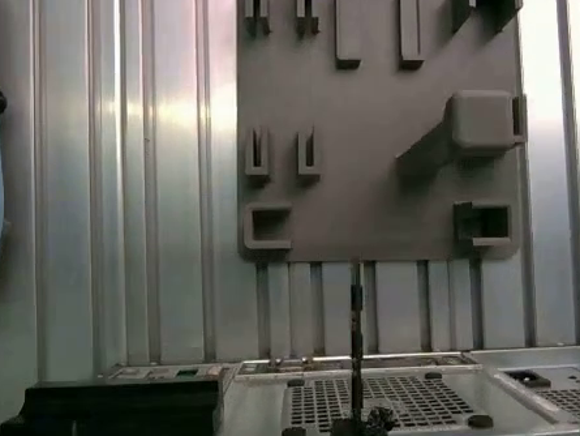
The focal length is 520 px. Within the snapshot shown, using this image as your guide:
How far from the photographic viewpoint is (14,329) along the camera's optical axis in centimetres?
37.3

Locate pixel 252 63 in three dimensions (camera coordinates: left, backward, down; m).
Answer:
(0.027, -0.380, -0.112)

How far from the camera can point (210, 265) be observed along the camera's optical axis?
37.6cm

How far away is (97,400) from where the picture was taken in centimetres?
23.6

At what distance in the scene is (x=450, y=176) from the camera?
1.223ft

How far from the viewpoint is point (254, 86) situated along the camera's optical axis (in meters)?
0.379

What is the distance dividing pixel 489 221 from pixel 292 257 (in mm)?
140

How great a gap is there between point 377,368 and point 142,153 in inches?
8.80

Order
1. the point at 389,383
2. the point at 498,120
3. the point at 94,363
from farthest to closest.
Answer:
1. the point at 94,363
2. the point at 389,383
3. the point at 498,120

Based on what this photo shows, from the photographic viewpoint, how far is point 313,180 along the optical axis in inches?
14.70

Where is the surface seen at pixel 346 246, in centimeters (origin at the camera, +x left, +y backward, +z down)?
(-4.1, -37.1, 2.0)

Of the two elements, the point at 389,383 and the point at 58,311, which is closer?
the point at 389,383

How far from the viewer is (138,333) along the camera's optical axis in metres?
0.372

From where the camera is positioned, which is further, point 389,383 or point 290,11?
point 290,11

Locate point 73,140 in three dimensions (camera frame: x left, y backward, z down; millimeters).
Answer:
(156, -384, -56)

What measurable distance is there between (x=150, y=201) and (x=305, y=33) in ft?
0.546

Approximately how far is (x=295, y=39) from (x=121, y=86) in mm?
131

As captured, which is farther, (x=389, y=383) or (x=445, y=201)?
(x=445, y=201)

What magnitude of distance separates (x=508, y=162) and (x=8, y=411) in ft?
1.308

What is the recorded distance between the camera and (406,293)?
37.2cm

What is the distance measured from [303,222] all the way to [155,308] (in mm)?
122

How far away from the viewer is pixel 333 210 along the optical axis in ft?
1.222

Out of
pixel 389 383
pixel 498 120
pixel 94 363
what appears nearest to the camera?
pixel 498 120
